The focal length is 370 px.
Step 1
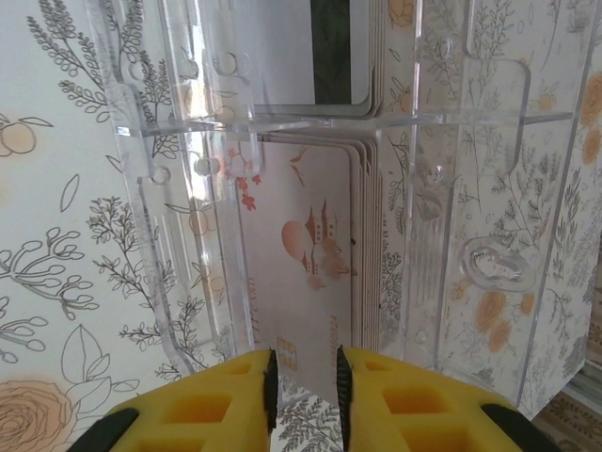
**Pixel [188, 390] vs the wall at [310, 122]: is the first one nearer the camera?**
Yes.

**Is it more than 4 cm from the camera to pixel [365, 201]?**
Yes.

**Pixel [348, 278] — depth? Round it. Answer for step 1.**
10 cm.

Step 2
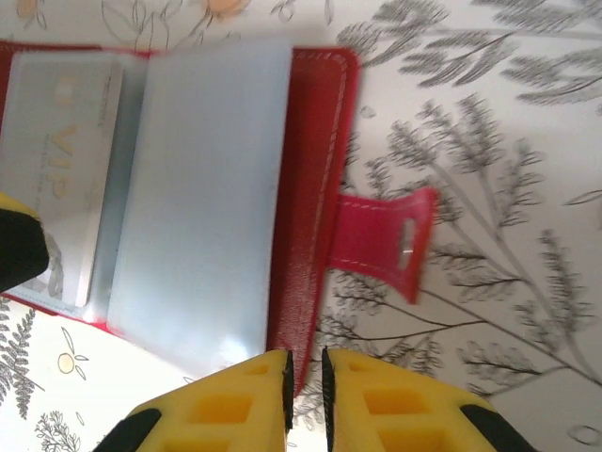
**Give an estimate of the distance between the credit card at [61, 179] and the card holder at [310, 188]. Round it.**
9 cm.

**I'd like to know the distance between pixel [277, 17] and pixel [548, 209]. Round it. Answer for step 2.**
10 cm.

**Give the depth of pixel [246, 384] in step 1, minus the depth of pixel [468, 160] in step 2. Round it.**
-3 cm.

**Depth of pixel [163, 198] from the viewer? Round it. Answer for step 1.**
14 cm.

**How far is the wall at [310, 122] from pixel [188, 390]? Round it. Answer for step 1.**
7 cm.

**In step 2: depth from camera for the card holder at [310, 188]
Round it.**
11 cm.

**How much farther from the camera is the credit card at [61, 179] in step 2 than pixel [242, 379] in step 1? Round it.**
6 cm.

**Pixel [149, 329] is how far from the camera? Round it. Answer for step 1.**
15 cm.

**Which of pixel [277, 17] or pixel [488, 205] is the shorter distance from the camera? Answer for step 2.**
Pixel [488, 205].

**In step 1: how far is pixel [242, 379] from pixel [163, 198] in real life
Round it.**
9 cm.

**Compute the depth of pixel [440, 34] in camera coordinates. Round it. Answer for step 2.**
10 cm.

